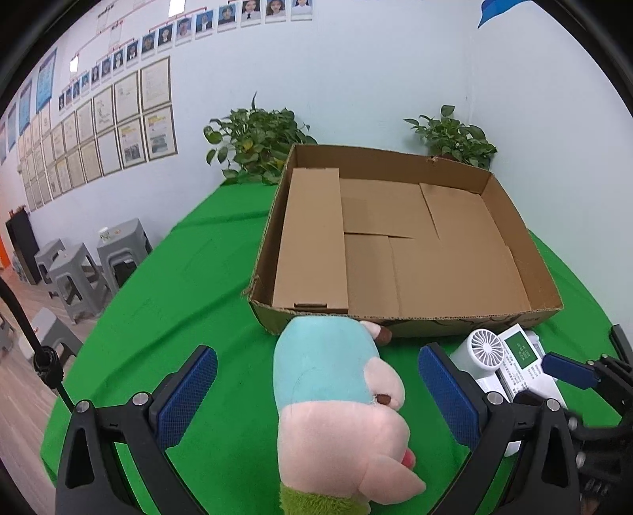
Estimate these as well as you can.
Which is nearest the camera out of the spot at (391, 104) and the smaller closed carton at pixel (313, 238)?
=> The smaller closed carton at pixel (313, 238) is nearer the lens.
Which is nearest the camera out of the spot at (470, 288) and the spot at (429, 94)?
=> The spot at (470, 288) is nearer the lens.
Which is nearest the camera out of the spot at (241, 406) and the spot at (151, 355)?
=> The spot at (241, 406) is nearer the lens.
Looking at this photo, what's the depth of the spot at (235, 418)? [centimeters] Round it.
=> The camera is 24 centimeters from the spot at (235, 418).
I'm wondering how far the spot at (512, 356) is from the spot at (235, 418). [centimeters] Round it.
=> Roughly 38 centimeters in a straight line.
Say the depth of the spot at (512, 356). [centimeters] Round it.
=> Looks like 25 centimeters.
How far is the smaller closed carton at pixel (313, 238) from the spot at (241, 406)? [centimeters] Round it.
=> Just about 25 centimeters.
